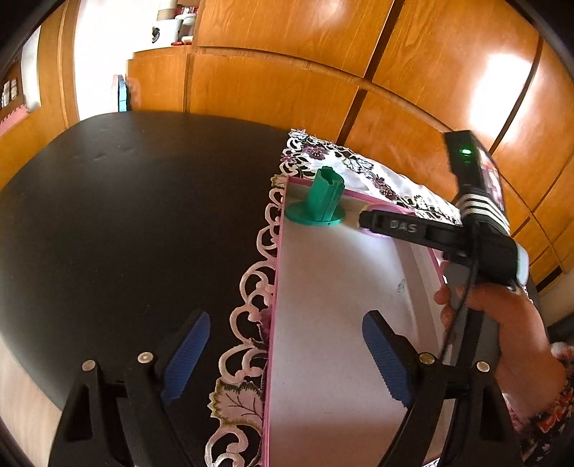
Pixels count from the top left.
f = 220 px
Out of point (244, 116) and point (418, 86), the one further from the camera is point (244, 116).
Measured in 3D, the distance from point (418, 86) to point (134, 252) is 56.6 cm.
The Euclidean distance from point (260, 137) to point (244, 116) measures 12.5 cm.
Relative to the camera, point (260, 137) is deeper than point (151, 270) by 20.1 cm.
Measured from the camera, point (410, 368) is 6.1 cm away.
